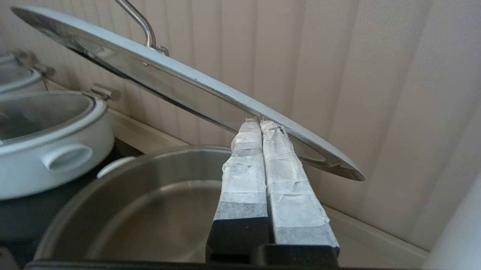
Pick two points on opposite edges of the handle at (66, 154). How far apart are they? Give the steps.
Real size ≈ 4.8 cm
Opposite edges: (63, 146), (71, 169)
Apparent size = sqrt((71 - 63)^2 + (169 - 146)^2) = 24 px
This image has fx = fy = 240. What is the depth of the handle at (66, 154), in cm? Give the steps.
Distance = focal length * real size / apparent size = 240 * 4.8 / 24 = 48.0 cm
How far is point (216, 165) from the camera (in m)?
0.44
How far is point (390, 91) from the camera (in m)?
0.30
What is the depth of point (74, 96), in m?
0.60
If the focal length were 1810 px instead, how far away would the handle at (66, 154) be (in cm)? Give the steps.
Distance = focal length * real size / apparent size = 1810 * 4.8 / 24 = 362.0 cm
